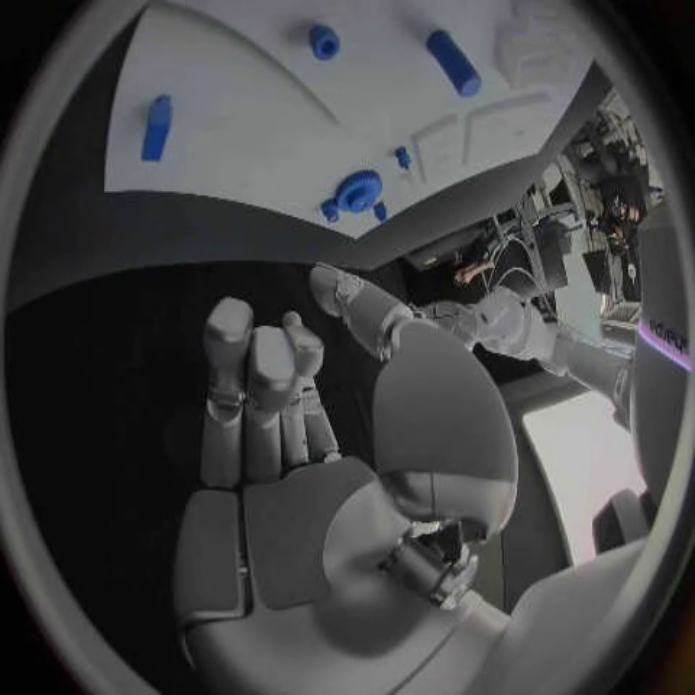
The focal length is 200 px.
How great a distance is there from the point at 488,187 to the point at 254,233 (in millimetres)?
468

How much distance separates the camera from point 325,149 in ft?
0.47

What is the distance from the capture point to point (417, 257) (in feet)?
4.87

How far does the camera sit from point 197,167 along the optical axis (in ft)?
0.32

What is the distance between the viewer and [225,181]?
12.6 cm

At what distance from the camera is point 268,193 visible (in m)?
0.17

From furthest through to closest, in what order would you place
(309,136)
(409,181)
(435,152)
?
(409,181)
(435,152)
(309,136)

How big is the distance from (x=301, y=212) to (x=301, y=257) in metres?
0.17

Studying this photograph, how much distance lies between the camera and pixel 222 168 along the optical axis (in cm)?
11.3

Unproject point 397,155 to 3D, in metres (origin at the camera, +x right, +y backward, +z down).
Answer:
(0.060, -0.169, -0.167)

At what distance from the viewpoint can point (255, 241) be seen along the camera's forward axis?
0.825ft

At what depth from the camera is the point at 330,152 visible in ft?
0.49

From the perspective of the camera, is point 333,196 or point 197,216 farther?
point 333,196

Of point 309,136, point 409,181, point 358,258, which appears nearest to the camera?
point 309,136

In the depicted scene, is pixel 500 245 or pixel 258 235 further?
pixel 500 245

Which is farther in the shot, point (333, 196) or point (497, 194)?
point (497, 194)

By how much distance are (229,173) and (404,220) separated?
37.9 centimetres

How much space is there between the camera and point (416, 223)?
434 millimetres

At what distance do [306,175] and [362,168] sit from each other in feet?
0.22

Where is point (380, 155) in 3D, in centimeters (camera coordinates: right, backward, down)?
(4.1, -17.0, -16.6)

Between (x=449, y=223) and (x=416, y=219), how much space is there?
19.5 centimetres

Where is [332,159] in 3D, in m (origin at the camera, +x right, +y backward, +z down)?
(-0.010, -0.158, -0.147)

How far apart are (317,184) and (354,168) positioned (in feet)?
0.14
